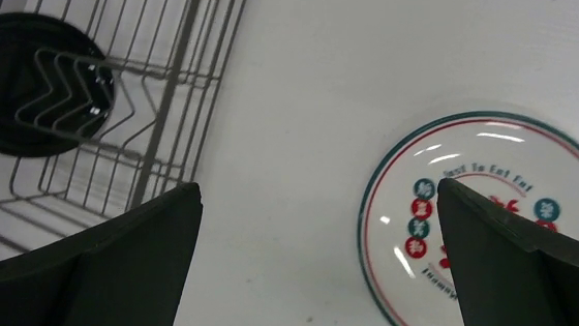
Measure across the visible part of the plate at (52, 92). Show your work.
Actual size ≈ 14.1 cm
Edges: (57, 19), (57, 153)
Apparent size = 153 − 19 = 134 px
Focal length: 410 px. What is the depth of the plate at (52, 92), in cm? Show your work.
Distance from the camera = focal length × actual size ÷ apparent size = 410 × 14.1 ÷ 134 = 43.1 cm
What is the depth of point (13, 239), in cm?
49.9
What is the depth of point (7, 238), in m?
0.499
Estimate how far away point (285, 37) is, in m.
0.417
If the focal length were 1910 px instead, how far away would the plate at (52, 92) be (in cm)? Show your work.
Distance from the camera = focal length × actual size ÷ apparent size = 1910 × 14.1 ÷ 134 = 201.0 cm
